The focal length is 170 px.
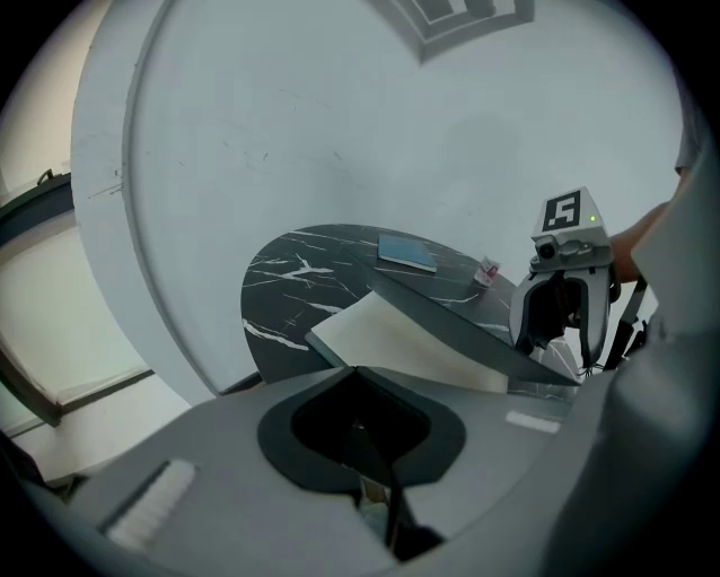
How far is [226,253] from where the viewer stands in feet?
1.204

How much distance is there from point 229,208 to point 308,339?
0.386 meters

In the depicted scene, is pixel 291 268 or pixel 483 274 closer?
pixel 291 268

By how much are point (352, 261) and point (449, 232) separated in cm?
56.2

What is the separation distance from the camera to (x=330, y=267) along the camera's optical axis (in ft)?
1.053

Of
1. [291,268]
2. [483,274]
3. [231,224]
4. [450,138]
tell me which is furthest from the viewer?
[450,138]

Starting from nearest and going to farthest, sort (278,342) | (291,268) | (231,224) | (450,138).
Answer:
(278,342) < (291,268) < (231,224) < (450,138)

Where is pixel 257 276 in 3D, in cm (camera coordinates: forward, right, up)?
(25.0, -16.4, 2.0)

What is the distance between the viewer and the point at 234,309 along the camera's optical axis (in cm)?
43.8

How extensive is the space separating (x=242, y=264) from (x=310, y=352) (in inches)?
15.67

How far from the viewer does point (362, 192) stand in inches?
25.63

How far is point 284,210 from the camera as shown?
0.445m

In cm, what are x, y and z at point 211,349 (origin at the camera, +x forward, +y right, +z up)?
(41.6, -46.3, -19.3)

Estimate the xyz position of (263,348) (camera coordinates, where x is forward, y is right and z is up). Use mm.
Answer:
(150, -95, -59)

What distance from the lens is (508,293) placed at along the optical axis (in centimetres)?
41.7

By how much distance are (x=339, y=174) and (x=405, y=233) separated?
39.5 centimetres

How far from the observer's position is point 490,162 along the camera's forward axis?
1.573ft

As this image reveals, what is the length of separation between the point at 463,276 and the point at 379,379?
0.457 meters

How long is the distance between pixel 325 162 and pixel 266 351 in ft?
1.827

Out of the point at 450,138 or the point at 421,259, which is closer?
the point at 421,259

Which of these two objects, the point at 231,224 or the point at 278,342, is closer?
the point at 278,342

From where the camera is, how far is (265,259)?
29.9 cm

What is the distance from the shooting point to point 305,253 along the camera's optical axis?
351 mm
